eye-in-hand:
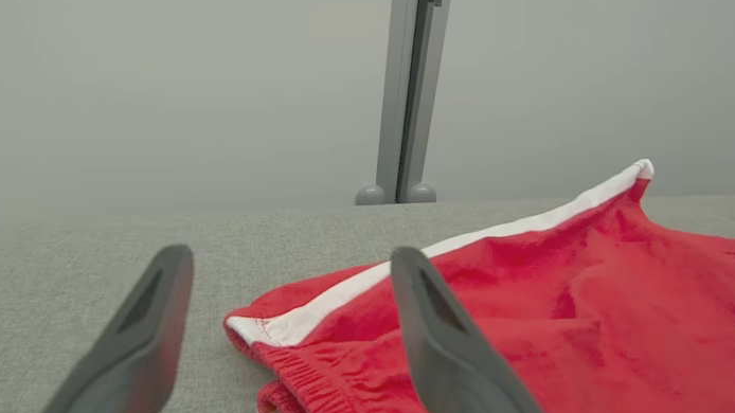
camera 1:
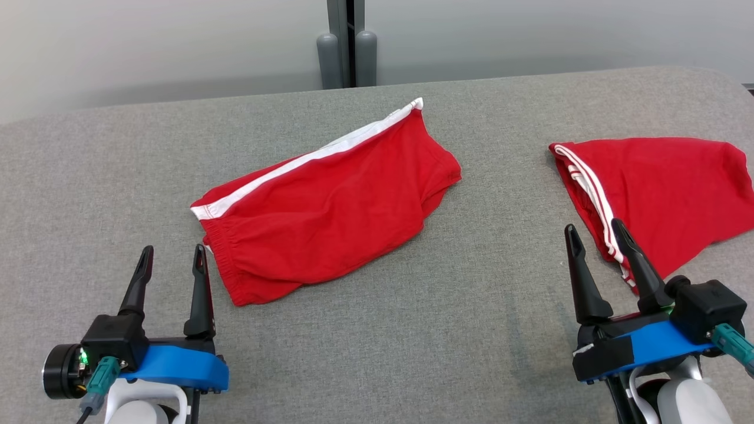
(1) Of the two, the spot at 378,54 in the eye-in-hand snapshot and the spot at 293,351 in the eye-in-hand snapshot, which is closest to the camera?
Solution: spot at 293,351 in the eye-in-hand snapshot
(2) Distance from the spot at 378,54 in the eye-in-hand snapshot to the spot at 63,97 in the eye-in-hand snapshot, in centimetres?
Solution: 37.6
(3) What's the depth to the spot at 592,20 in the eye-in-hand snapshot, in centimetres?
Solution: 64.4
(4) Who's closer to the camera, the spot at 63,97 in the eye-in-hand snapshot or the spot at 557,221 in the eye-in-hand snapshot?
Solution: spot at 557,221 in the eye-in-hand snapshot
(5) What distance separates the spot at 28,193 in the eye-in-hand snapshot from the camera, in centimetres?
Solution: 62.4
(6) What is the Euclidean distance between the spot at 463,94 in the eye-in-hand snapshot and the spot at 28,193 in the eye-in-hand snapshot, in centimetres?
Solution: 57.1
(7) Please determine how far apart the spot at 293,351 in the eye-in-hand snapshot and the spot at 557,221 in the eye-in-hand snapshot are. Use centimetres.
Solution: 19.4
